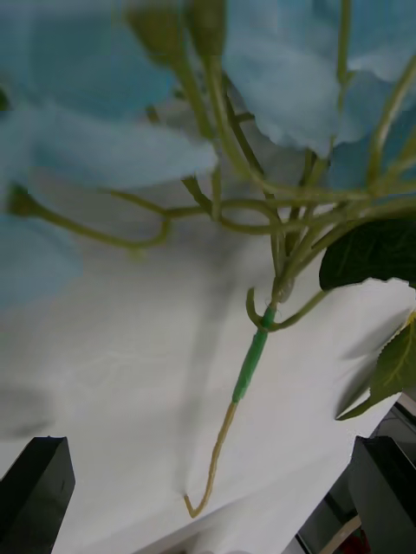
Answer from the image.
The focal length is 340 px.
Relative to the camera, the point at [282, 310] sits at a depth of 14 centimeters.
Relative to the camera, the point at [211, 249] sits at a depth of 10 centimeters.
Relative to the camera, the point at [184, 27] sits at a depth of 7 centimeters.
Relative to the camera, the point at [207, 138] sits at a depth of 8 centimeters.
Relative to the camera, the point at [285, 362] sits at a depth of 17 centimeters.
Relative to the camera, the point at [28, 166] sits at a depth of 7 centimeters.
